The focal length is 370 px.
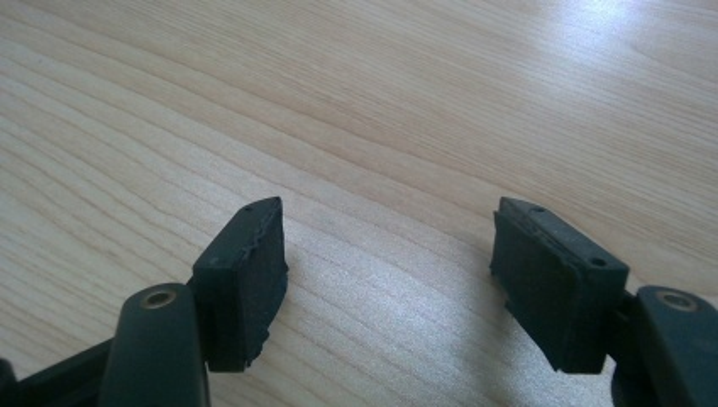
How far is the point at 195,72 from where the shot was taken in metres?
0.151

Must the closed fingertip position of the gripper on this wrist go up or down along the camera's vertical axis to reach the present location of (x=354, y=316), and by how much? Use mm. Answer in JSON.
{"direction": "down", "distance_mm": 25}

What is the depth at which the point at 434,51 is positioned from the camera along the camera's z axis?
15.5cm

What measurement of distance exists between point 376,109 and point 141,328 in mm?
109

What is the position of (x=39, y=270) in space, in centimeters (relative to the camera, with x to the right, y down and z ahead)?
(-9.4, 2.0, 10.8)

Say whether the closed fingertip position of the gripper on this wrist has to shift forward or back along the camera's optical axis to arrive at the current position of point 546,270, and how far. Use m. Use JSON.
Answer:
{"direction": "back", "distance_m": 0.040}

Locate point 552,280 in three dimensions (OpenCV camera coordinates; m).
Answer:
(0.037, 0.015, 0.070)

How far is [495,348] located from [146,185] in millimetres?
119

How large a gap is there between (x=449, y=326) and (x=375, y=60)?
108 mm

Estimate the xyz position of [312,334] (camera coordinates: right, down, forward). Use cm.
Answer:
(-1.2, 3.5, 9.9)

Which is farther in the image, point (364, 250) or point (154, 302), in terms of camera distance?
point (364, 250)

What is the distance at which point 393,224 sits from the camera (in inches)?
4.52

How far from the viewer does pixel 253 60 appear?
154 mm

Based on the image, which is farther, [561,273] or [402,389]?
[402,389]

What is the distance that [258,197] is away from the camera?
4.76 inches

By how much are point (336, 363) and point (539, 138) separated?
0.103 metres

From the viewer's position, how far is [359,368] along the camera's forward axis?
94 mm

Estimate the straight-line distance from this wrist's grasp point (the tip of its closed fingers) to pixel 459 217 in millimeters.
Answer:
23

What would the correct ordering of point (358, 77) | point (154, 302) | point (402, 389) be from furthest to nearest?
point (358, 77) → point (402, 389) → point (154, 302)

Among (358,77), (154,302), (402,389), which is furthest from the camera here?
(358,77)

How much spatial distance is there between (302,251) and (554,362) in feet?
0.230

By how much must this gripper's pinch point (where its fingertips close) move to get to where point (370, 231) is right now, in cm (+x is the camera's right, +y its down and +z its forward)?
(-0.5, 0.2, 0.1)

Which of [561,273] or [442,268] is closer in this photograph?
[561,273]

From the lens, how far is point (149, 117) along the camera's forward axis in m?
0.138

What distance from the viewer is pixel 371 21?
0.167m

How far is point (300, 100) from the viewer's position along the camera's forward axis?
142 mm

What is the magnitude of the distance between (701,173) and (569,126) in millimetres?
44
